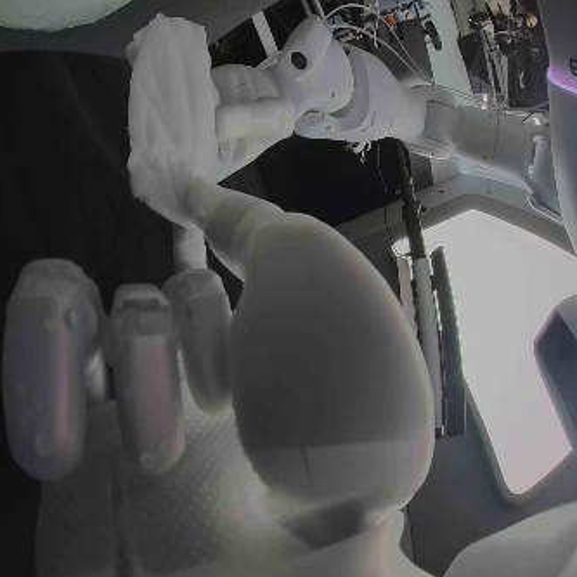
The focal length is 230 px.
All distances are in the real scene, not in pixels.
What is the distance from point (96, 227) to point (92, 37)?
0.436 m

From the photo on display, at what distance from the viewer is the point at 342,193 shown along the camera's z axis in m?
2.840

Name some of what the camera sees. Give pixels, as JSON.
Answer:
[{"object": "crumpled mask", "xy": [167, 106]}]

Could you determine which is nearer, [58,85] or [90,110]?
[58,85]

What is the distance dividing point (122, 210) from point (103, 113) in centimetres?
30.7

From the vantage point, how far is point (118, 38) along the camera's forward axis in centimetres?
23.2

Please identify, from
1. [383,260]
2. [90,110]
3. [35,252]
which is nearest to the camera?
[35,252]

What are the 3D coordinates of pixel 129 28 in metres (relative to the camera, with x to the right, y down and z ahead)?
(-0.255, -0.362, 0.231)

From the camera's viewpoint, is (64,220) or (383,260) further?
(383,260)

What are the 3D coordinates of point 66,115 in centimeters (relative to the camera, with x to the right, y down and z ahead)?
(-62.2, -40.1, 38.3)

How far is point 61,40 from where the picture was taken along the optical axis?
0.143 m

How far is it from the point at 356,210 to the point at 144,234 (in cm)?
268.2

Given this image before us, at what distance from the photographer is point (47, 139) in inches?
12.85

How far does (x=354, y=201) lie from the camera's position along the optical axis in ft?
9.414

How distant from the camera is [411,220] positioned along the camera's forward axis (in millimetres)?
636

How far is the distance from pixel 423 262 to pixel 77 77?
1.158m

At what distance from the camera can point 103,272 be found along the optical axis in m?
0.507

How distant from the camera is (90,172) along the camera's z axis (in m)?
0.483
